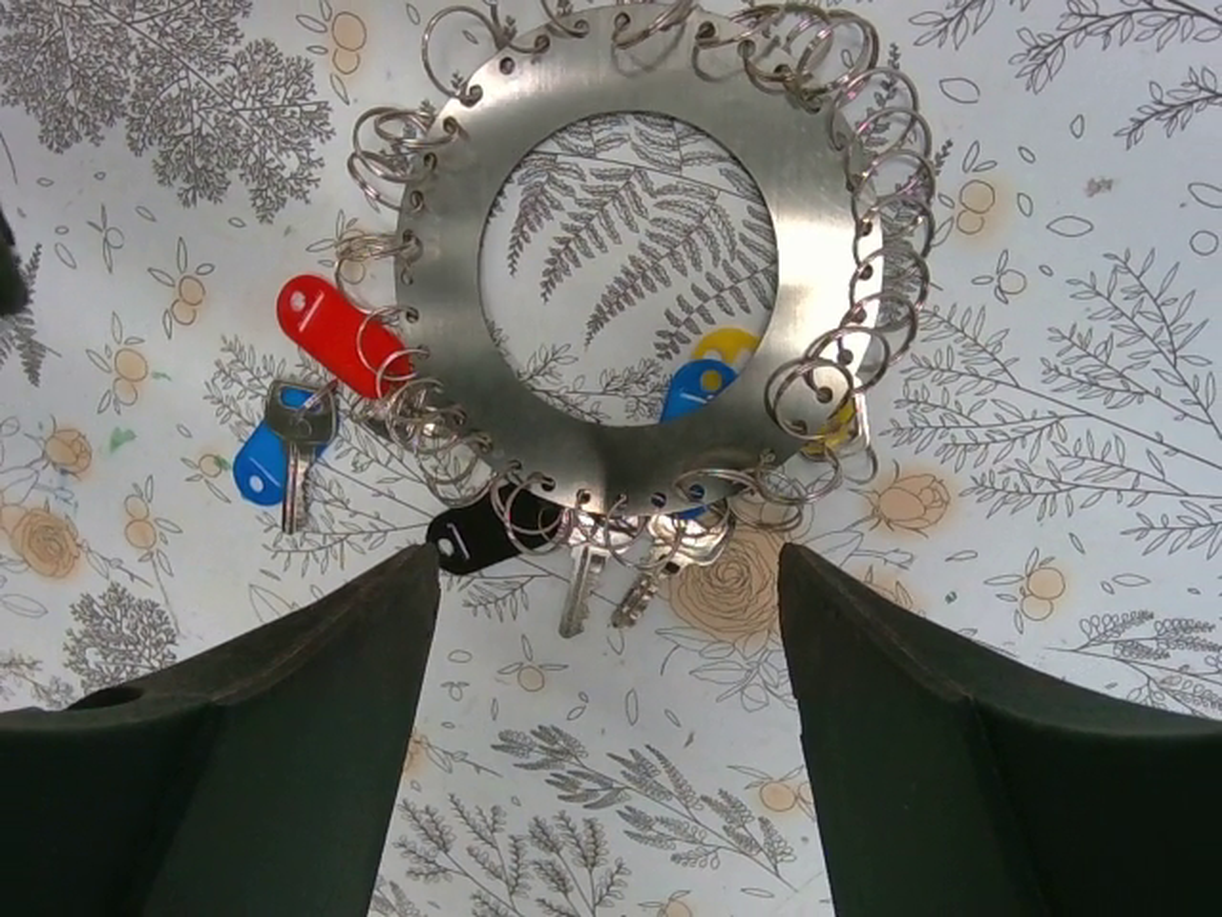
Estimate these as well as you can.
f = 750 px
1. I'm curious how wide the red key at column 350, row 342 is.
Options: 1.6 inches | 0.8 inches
0.8 inches
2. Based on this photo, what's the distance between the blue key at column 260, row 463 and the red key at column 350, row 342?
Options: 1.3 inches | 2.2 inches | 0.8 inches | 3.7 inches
2.2 inches
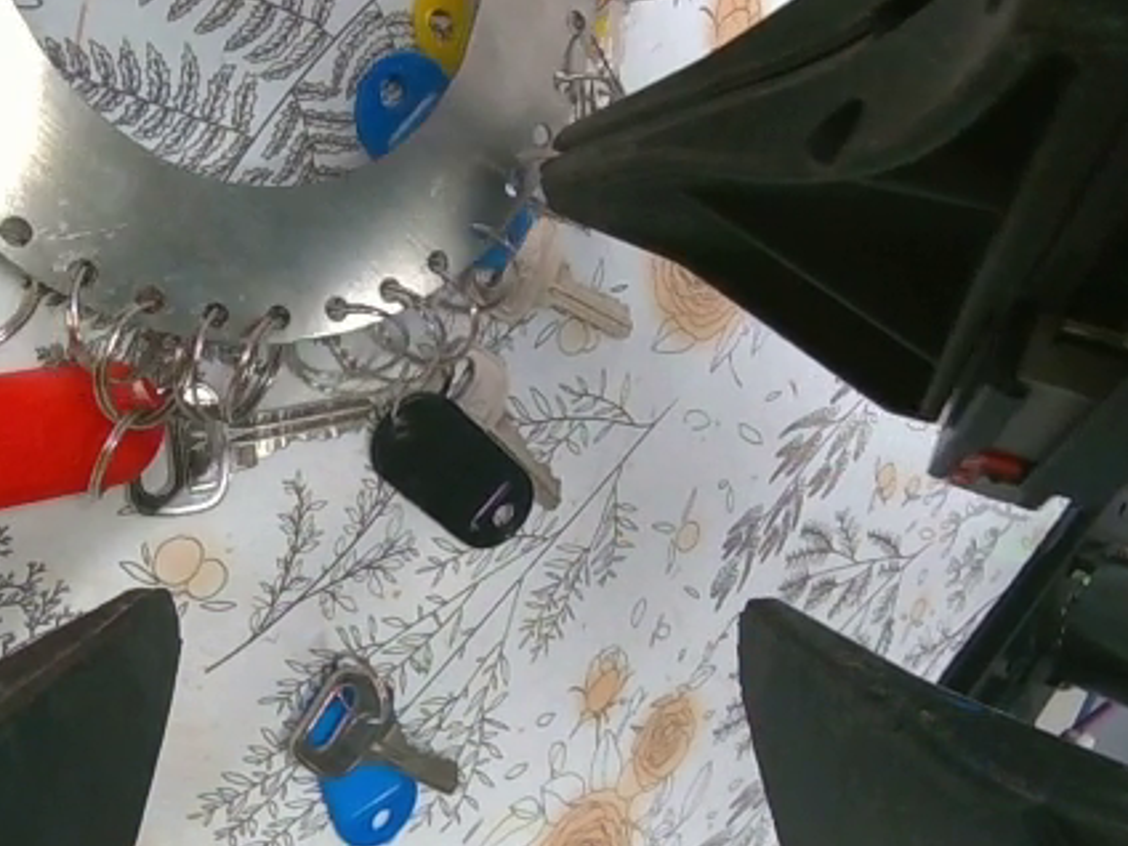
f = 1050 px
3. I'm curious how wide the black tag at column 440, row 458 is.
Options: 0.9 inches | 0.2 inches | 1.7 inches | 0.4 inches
0.9 inches
